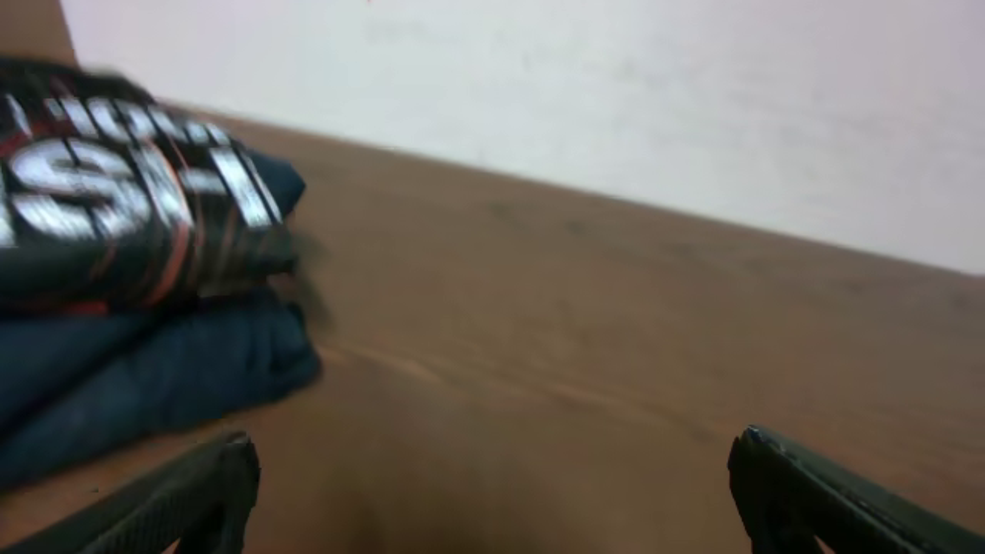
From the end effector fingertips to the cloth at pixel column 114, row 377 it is 20.8 centimetres.
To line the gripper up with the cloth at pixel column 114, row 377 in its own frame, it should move 16.8 centimetres left and 6.4 centimetres down.
